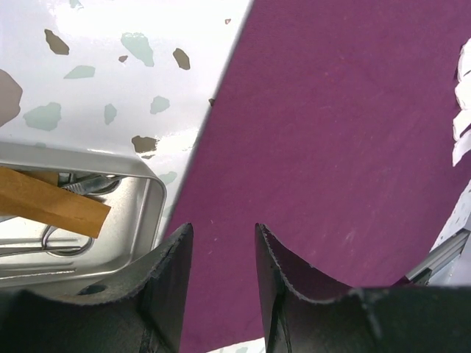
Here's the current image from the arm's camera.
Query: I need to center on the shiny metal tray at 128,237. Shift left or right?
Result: Left
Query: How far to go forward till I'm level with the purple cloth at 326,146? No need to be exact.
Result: Approx. 13 centimeters
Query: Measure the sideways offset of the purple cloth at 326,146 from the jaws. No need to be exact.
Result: 9 centimeters right
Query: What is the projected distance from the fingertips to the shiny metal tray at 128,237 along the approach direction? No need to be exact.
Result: Approx. 2 centimeters
